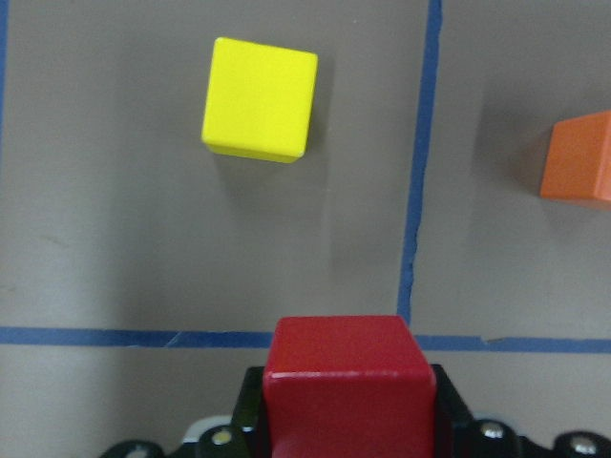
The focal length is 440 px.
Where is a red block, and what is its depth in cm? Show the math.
Pixel: (347, 382)
Edges: (263, 386), (435, 386)
Span in the image = 435 − 263 = 172 px
Real span ≈ 5.1 cm
Distance from the camera = focal length × real span / span in the image = 440 × 5.1 / 172 = 13.0 cm
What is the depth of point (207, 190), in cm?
25.8
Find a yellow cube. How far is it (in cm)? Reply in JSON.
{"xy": [259, 98], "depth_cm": 21.1}
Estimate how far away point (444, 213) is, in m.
0.279
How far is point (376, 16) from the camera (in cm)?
26.4
